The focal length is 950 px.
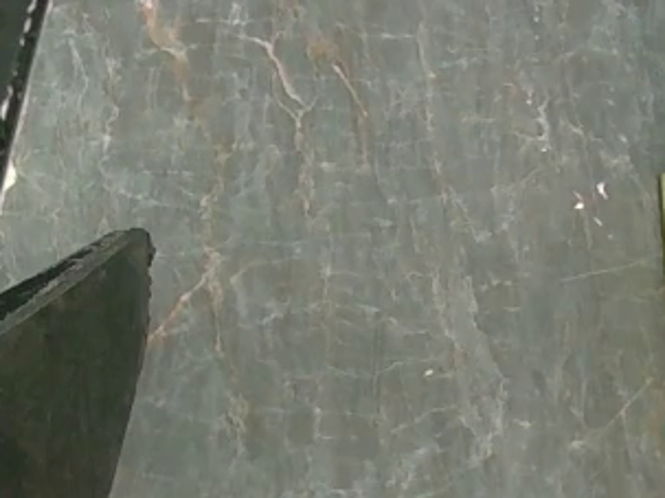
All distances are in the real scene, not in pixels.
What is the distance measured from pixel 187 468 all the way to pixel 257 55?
0.660 feet

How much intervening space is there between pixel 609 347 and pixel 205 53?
0.297 metres

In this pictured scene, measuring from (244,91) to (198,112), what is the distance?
0.028 metres

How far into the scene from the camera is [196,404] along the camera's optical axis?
0.437 meters

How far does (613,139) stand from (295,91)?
23.7 cm

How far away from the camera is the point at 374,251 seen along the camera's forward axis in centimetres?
49.9

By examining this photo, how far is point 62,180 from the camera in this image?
1.393 feet

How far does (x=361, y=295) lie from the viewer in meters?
0.490

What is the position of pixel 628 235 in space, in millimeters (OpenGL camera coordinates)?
(192, 9, -600)

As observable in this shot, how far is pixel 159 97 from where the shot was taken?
45.4 centimetres

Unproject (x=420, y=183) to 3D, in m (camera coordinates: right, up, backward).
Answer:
(0.050, 0.037, -0.523)

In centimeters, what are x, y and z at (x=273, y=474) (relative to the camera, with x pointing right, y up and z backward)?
(-2.5, -10.1, -45.0)

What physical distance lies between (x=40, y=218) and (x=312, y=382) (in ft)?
0.483

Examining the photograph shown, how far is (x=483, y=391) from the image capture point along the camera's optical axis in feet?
1.703

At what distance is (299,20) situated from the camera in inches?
19.76

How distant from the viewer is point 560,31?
1.981 ft

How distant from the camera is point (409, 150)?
523 mm

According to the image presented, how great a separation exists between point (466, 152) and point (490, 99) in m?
0.042
